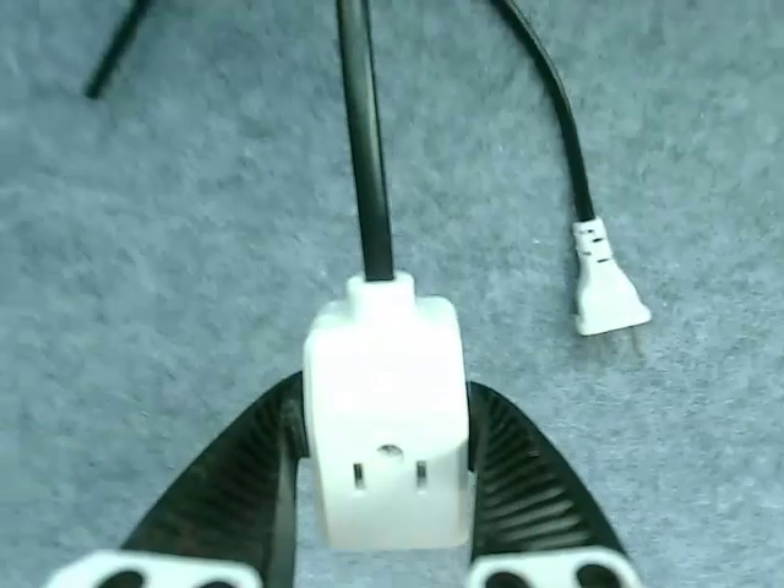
(1) The white outlet socket wider than 2.4 in?
(1) Yes
(2) No
Solution: 2
(2) Is the white outlet socket to the right of the small white two-prong plug or to the left of it, in the image?
(1) left
(2) right
Solution: 1
(3) From the white outlet socket, which vertical direction in the image leads to the small white two-prong plug? Select up or down.
(1) down
(2) up
Solution: 2
(4) Would getting the small white two-prong plug to the white outlet socket involve moving it closer to the camera or farther from the camera?
(1) closer
(2) farther
Solution: 1
